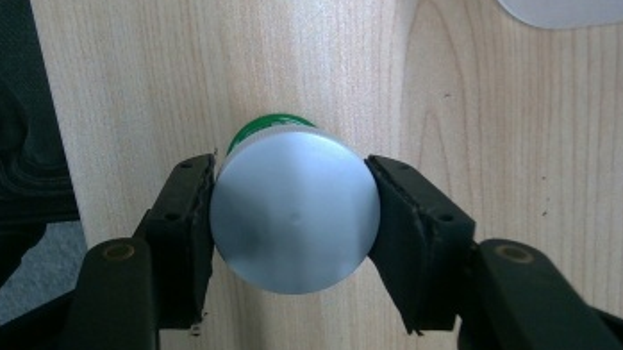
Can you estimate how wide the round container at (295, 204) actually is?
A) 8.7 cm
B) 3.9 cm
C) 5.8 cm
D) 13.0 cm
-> B)
